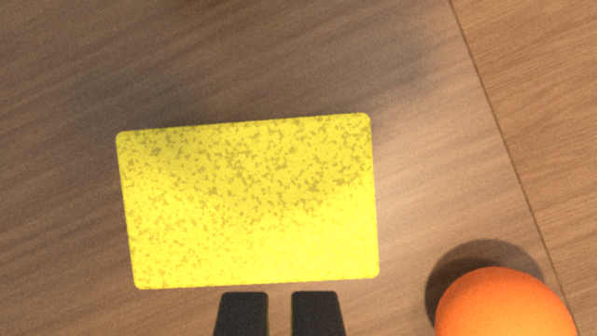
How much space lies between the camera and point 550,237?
1007 mm

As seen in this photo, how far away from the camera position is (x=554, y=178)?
98.9 centimetres

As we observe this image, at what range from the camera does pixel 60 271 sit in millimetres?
235

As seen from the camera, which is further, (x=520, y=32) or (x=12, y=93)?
(x=520, y=32)

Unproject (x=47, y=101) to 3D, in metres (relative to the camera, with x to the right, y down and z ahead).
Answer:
(-0.128, -0.034, 0.223)

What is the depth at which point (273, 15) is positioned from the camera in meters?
0.210

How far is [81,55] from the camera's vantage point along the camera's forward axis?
219mm

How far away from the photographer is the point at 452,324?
0.601ft

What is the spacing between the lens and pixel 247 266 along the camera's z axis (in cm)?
19.1

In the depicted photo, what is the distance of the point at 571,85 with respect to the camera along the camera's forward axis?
961 mm

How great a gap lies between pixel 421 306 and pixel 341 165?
0.310 feet

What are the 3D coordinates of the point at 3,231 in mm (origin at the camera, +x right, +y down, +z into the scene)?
(-158, 34, 234)

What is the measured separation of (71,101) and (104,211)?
59mm

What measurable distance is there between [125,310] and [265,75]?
0.146 meters

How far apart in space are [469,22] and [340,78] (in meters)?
0.871

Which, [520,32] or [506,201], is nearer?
[506,201]

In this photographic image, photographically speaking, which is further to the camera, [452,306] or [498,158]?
[498,158]
